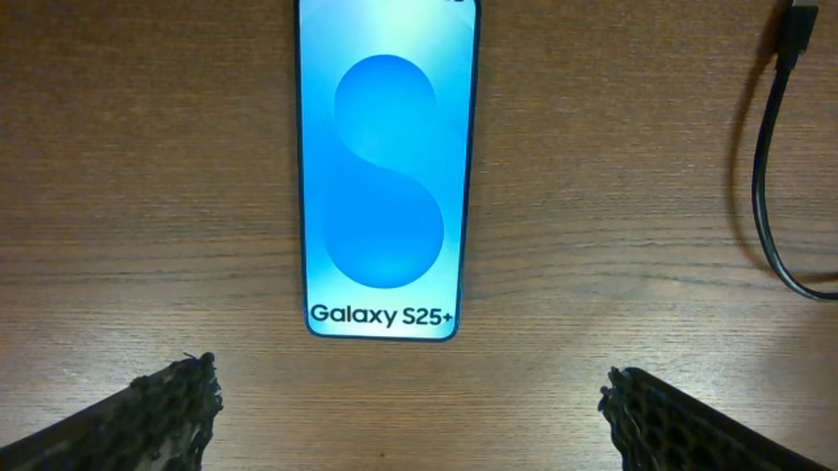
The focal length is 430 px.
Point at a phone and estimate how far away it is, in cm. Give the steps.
Position in the image: (385, 50)
Edges: (300, 170), (469, 170)
Apparent size = 469 - 300 = 169 px
Actual size ≈ 7.5 cm
Depth = focal length · actual size / apparent size = 430 · 7.5 / 169 = 19.1 cm
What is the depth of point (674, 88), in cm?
19.1
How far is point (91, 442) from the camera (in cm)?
6.2
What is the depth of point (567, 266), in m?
0.21
